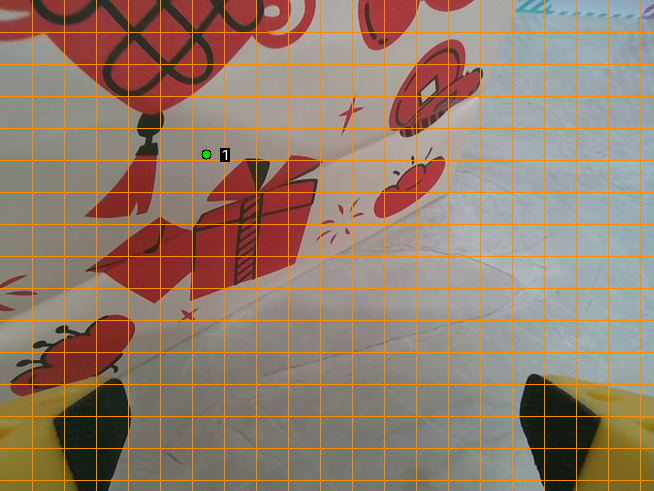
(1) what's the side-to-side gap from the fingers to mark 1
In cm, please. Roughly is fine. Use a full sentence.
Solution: To be in line with mark 1, the fingertips should slide 3 cm to the left.
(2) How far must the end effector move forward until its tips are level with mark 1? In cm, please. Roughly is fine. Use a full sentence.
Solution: The remaining forward travel before the fingers are even with mark 1 is 3 cm.
